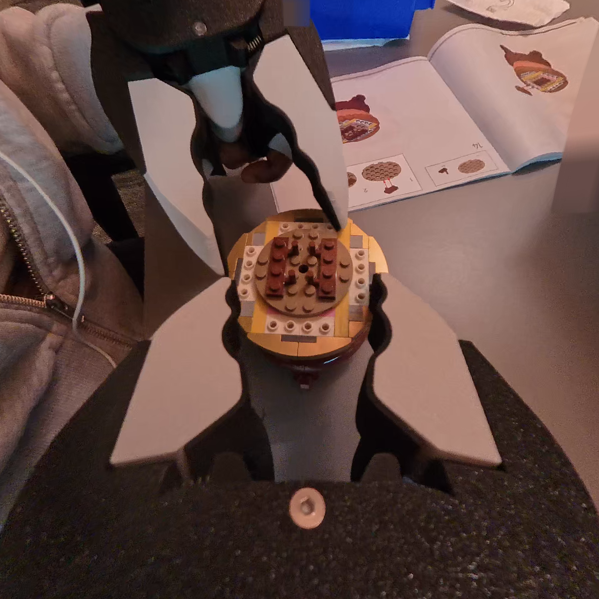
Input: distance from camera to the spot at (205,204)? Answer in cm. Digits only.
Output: 14.2
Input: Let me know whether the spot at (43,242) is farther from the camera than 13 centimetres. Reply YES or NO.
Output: YES.
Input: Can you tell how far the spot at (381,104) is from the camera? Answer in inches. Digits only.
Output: 11.5
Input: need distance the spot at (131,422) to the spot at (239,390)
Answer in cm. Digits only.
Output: 2.4
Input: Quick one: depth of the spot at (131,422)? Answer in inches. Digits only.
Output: 2.7
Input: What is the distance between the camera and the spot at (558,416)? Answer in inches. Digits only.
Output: 6.6
